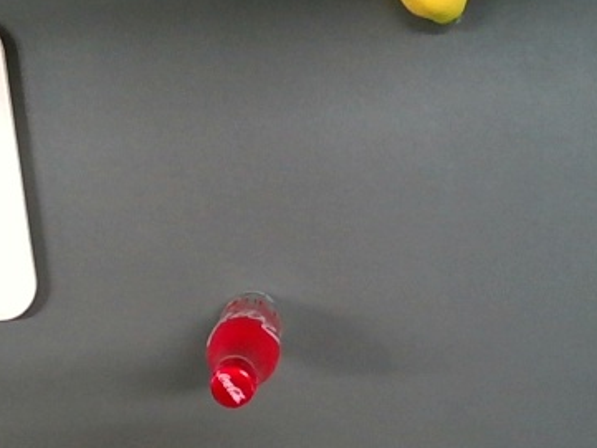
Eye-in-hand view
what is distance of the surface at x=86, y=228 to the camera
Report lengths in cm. The surface at x=86, y=228 sits about 55.4 cm away.
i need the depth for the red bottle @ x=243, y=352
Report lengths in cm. The camera is 40.8 cm from the red bottle @ x=243, y=352.
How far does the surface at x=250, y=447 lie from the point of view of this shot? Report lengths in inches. 22.5 in.
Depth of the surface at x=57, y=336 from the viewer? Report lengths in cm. The camera is 56.0 cm from the surface at x=57, y=336.
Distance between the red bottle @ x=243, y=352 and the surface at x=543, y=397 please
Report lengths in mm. About 308 mm.
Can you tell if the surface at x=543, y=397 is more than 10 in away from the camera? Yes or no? yes
